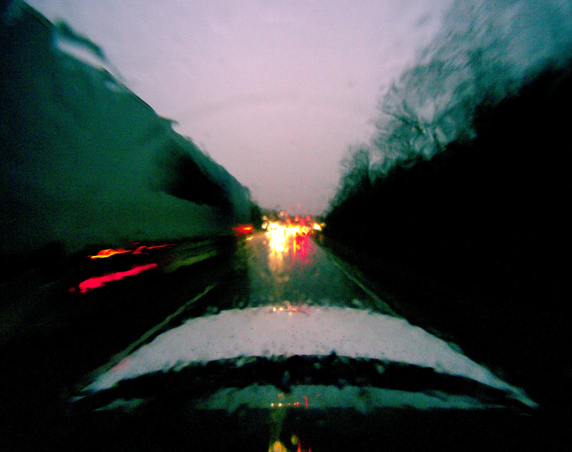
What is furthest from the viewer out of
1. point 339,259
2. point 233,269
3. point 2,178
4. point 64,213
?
point 339,259

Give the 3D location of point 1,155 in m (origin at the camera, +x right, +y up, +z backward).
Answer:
(-3.02, 0.72, -2.24)

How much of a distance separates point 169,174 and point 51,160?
2.55 metres

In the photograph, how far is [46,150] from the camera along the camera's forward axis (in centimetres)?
260

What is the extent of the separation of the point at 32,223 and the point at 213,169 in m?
5.87

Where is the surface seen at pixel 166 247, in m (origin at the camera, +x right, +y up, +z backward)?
(-2.91, -0.54, -5.05)

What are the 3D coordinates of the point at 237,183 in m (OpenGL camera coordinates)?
(-2.80, 2.14, -11.38)

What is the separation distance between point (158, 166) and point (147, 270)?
226 centimetres

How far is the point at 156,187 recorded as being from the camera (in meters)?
4.68

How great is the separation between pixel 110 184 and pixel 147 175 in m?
0.93

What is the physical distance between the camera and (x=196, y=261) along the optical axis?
675 centimetres

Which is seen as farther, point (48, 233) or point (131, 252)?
point (131, 252)

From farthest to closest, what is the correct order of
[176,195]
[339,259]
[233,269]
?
[339,259], [233,269], [176,195]

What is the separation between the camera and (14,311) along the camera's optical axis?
2.33 m

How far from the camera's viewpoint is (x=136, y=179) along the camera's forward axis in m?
4.07

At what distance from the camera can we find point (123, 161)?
377 cm

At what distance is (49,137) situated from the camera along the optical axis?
2.63m

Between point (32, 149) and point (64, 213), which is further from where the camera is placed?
point (64, 213)

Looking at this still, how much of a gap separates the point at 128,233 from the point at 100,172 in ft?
3.61

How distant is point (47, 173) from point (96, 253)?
122 cm

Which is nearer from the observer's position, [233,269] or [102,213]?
[102,213]

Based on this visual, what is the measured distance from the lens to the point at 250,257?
1041 centimetres

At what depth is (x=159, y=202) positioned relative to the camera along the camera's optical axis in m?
4.78
